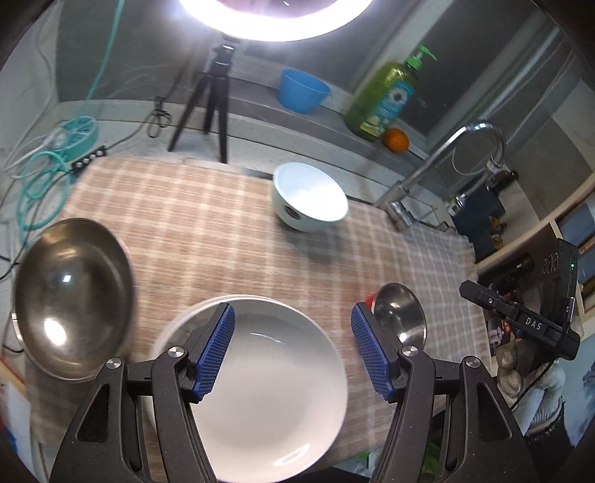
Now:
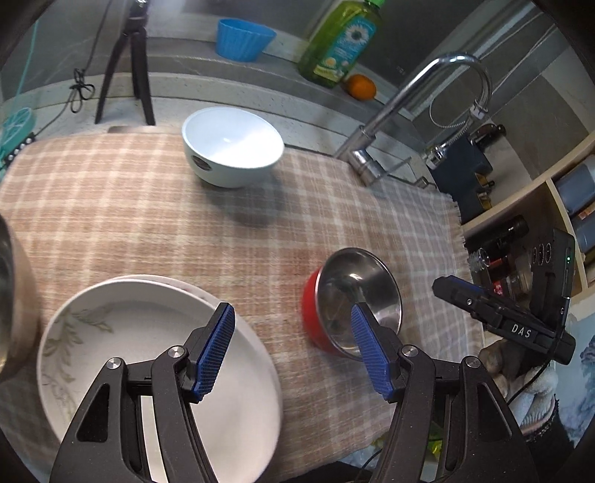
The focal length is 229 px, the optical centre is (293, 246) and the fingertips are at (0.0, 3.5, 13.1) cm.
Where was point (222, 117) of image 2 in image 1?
[299, 172]
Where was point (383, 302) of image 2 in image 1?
[411, 325]
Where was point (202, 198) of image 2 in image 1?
[283, 237]
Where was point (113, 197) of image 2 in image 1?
[207, 227]
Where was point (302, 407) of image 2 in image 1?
[351, 402]
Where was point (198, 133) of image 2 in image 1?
[285, 185]
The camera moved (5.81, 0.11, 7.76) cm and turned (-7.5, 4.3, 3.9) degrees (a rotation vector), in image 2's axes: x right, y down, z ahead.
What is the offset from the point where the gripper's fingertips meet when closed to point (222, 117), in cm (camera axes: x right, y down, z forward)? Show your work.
Match in image 1: (299, 172)
Lens distortion: too large to triangulate
Depth by eye ~ 22.8 cm
Right of the camera ~ -8.3 cm
Down from the camera ~ -15.1 cm
From the fingertips = (right, down, depth) - fingertips = (-8.3, -15.1, 22.8) - (0.0, 3.5, 13.1) = (-8.3, -18.6, 9.7) cm
Would the fingertips close on that exact spot? no
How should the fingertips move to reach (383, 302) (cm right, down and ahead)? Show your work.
Match in image 1: (411, 325)
Lens distortion: too large to triangulate
Depth by eye ~ 23.4 cm
Right of the camera ~ 9.9 cm
Down from the camera ~ 6.2 cm
From the fingertips = (right, down, depth) - fingertips = (9.9, 6.2, 23.4) - (0.0, 3.5, 13.1) = (9.9, 2.7, 10.3) cm
Would the fingertips close on that exact spot? no
